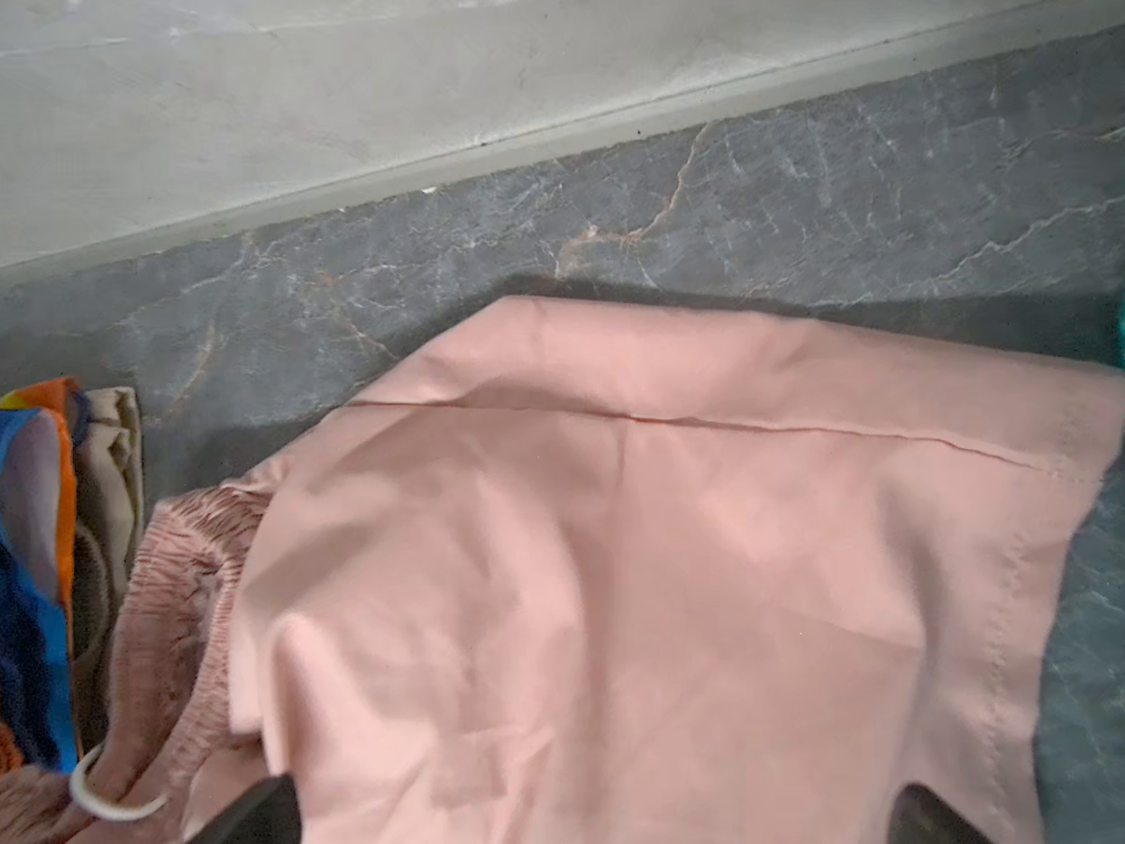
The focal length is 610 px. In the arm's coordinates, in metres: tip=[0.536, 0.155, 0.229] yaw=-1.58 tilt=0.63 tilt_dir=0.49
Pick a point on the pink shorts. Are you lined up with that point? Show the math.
Pink shorts: pixel (656, 578)
Where the gripper would land if lowered straight down: (732, 611)
Error right in the picture ≈ -0.034 m
Error up in the picture ≈ 0.014 m
Picture right, in the arm's axes = (cos(yaw), sin(yaw)) = (cos(-1.58), sin(-1.58)) = (-0.009, -1.000)
Picture up, in the arm's axes = (-sin(yaw), cos(yaw)) = (1.000, -0.009)
Move = error right × picture right + error up × picture up = -0.034 × (-0.009, -1.000) + 0.014 × (1.000, -0.009) = (0.014, 0.034) m
New position = tip + move = (0.536, 0.155) + (0.014, 0.034) = (0.550, 0.189) m
Length of the move = √(0.014² + 0.034²) = 0.037 m
Lined up (within 0.02 m)? 0.037 ≥ 0.02, so no
